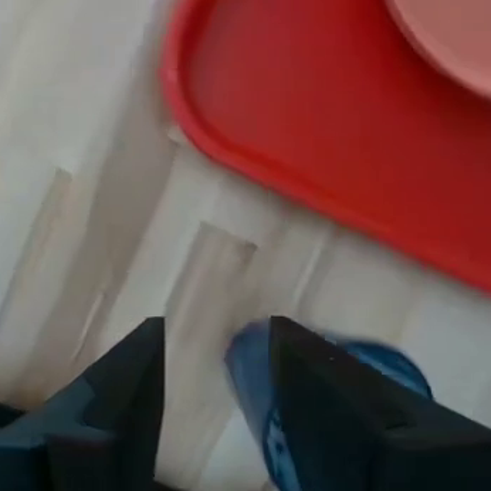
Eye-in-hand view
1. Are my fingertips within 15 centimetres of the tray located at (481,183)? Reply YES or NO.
NO.
